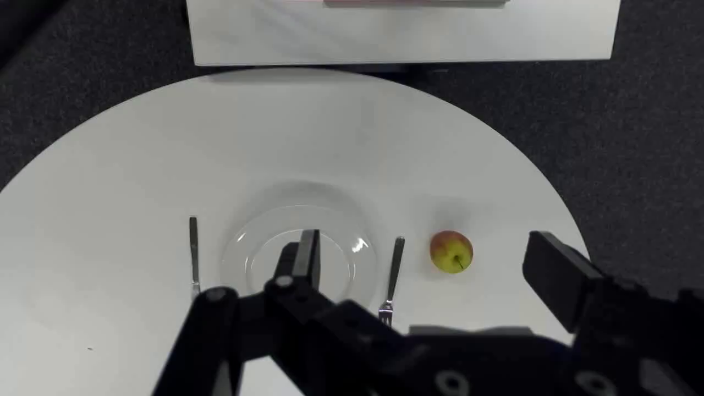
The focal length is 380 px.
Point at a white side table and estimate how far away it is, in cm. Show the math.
Pixel: (396, 39)
Edges: (191, 33), (615, 33)
Apparent span = 615 − 191 = 424 px
Physical span ≈ 58.6 cm
Depth = focal length × physical span ÷ apparent span = 380 × 58.6 ÷ 424 = 52.5 cm
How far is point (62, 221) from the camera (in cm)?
56.3
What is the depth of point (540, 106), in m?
1.328
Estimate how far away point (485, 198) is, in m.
0.627
